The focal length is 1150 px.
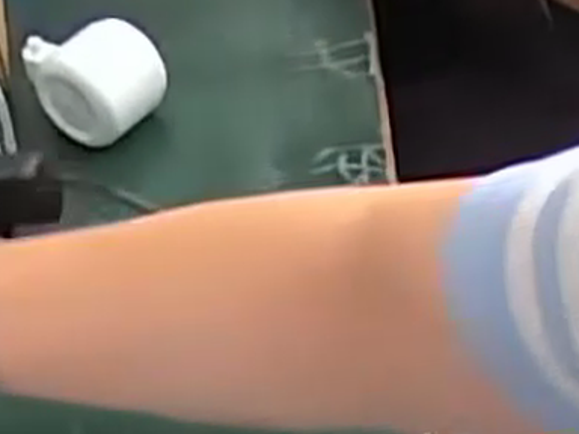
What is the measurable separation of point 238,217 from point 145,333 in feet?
0.178

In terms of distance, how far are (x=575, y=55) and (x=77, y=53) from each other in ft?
1.362

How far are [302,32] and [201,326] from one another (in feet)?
1.169

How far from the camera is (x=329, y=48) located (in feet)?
2.328

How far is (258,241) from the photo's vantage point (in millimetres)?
399

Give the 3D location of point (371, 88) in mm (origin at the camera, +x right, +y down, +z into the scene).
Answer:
(49, -77, 681)

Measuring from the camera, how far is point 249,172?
668 millimetres

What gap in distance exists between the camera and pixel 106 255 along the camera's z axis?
42.3 cm

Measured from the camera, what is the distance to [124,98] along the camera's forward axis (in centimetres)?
64.9

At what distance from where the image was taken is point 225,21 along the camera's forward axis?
0.736 metres

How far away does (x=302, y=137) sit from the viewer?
670 mm

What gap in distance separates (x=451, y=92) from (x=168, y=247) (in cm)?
52.4

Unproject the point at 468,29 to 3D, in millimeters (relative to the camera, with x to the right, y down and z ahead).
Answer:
(134, -141, 858)

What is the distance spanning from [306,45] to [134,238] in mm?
322

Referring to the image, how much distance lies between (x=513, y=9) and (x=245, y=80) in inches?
10.36

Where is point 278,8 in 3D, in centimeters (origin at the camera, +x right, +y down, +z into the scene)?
(-0.7, -13.8, 76.0)

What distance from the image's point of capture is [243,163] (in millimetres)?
667

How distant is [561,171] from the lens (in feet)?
1.131
